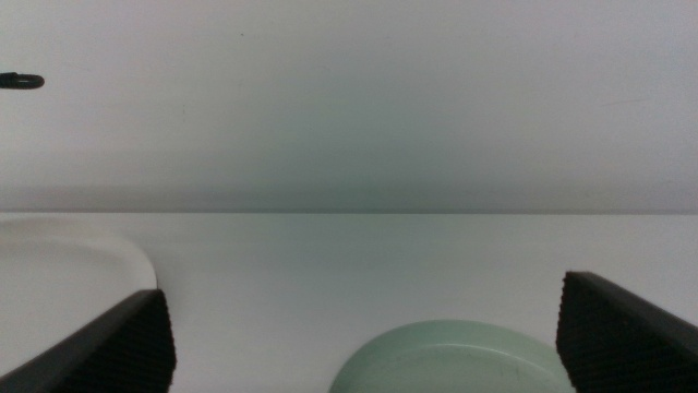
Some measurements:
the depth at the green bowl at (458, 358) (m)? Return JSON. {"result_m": 0.394}
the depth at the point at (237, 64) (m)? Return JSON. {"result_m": 0.584}
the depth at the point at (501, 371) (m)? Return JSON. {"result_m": 0.382}
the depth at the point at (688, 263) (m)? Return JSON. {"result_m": 0.511}
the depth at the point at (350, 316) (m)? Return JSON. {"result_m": 0.436}
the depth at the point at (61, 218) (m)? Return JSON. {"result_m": 0.587}
